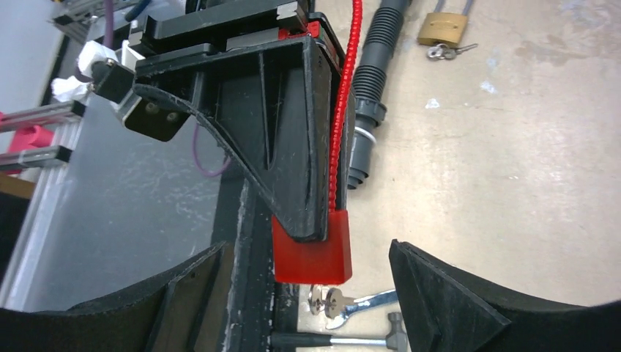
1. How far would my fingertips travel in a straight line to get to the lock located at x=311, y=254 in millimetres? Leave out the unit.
15
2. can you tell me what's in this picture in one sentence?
a black bracket-like part with a red tip hangs over a worn pale surface, with a brass padlock and some hand tools lying around.
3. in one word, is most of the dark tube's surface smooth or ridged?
ridged
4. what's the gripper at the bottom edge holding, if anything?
nothing, it looks open
